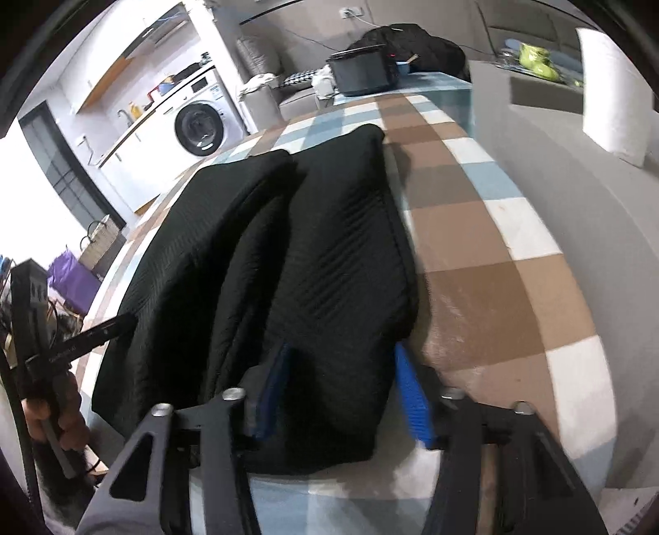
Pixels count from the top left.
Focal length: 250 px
- What's the depth of the spot at pixel (500,231) in this frame? (Unit: centimetres)
- about 16.0 centimeters
- Tell me the distance between the camera and the spot at pixel (351,364). (Unit: centimetres)
- about 12.1 centimeters
- Camera-to-spot at pixel (534,397) range? (Unit: centimetres)
- about 9.4 centimeters
- Which has more distance from the camera: the spot at pixel (363,117) or the spot at pixel (412,342)?
- the spot at pixel (363,117)
- How far off is the spot at pixel (387,395) from whoever took this picture? (Unit: centimetres)
- about 11.7 centimeters
- Compute the depth of the spot at pixel (358,399) in camera coordinates. (Unit: centimetres)
- about 11.2 centimeters
